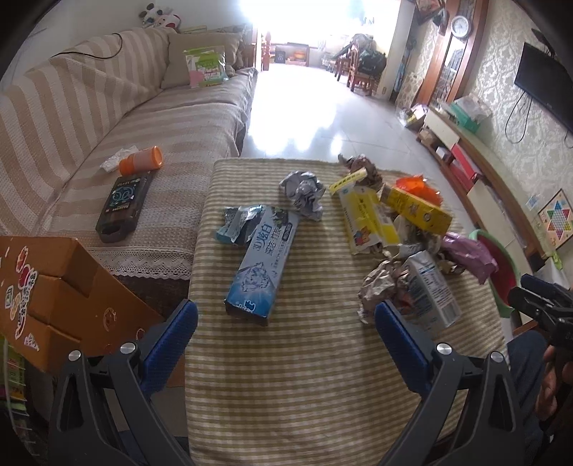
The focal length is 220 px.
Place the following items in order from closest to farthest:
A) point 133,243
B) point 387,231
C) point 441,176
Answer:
1. point 387,231
2. point 133,243
3. point 441,176

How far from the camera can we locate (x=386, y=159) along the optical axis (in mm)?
1344

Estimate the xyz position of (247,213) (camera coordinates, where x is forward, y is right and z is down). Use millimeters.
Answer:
(282, -51, -37)

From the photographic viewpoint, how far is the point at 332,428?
0.572 ft

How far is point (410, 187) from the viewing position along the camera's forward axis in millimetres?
343

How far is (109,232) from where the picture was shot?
1.059 feet

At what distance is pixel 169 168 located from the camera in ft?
1.543

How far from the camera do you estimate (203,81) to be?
901 millimetres

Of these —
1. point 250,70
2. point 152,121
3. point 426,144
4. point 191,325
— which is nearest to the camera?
point 191,325

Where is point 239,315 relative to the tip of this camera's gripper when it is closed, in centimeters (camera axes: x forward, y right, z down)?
(10.0, -5.3, 4.8)

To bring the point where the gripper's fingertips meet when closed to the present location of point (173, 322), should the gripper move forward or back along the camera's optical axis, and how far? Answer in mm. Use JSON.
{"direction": "back", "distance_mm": 46}

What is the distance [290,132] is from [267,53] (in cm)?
244.4

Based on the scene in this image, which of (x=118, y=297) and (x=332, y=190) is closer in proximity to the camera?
(x=118, y=297)

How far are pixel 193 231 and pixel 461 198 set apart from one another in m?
1.675

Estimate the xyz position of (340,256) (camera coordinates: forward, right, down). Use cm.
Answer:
(30.8, 7.6, 2.1)

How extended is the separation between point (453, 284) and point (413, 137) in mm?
2014

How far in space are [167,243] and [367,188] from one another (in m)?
0.365

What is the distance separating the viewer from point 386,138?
156.4 centimetres

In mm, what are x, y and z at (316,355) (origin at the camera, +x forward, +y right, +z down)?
(226, 33, 129)

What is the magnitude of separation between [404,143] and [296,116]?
37.68 inches

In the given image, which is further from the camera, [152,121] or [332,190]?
[152,121]

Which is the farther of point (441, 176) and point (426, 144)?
point (426, 144)

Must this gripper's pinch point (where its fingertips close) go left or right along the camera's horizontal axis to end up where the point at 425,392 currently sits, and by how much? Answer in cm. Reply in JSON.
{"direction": "right", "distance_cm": 4.8}

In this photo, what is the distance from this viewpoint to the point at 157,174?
1.499 feet

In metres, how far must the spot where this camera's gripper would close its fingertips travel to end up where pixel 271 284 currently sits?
0.105

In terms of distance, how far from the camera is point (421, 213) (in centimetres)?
27.1

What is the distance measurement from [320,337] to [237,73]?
1.503 metres
